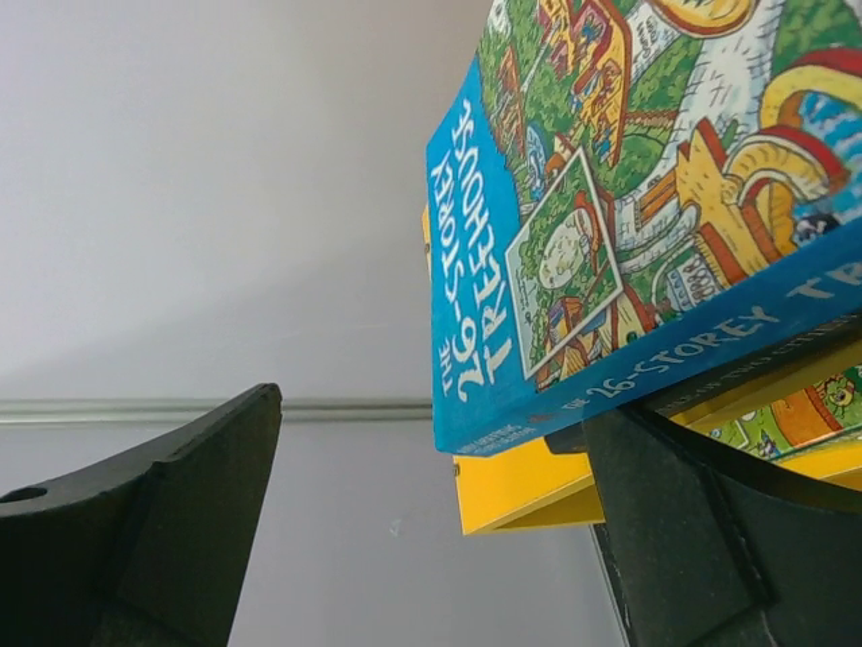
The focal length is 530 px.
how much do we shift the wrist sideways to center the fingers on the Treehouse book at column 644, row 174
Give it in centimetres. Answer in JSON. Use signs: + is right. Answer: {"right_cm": 3.8}
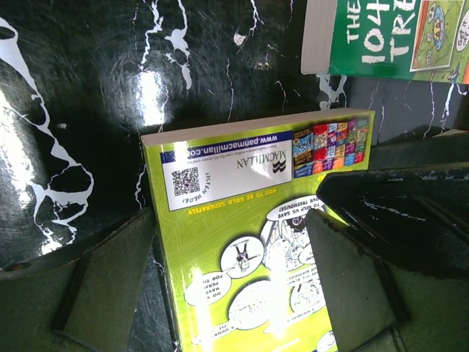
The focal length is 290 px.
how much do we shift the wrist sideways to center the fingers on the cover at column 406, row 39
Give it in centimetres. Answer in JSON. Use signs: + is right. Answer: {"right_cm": 9.7}
